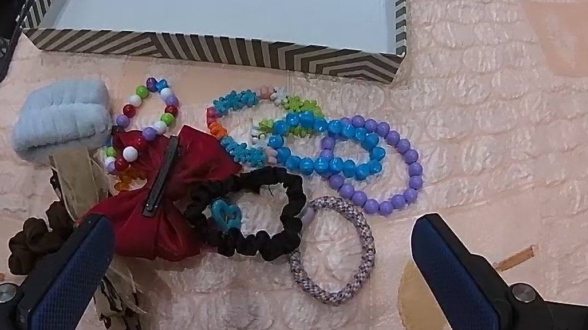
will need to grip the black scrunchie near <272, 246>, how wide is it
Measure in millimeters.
~62 mm
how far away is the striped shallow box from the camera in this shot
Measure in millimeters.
~243 mm
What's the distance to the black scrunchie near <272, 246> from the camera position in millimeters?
~186 mm
